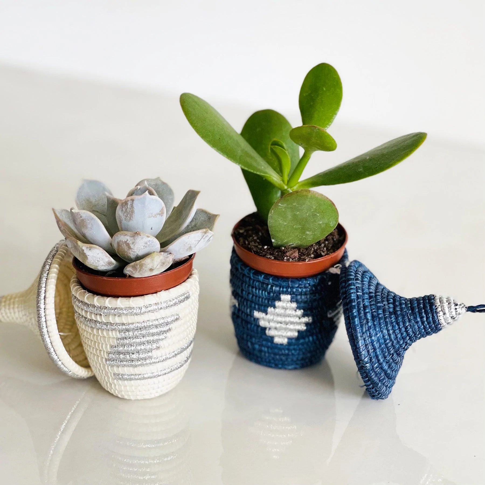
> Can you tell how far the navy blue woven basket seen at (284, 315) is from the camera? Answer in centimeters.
around 48.5 centimeters
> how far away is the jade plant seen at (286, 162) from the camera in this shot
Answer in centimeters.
around 48.1 centimeters
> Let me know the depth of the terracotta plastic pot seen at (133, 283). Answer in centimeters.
around 44.5 centimeters
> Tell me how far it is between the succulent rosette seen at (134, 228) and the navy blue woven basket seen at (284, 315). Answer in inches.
around 3.7 inches
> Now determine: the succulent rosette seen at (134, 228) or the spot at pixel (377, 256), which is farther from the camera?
the spot at pixel (377, 256)
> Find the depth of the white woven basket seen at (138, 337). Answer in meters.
around 0.453 meters
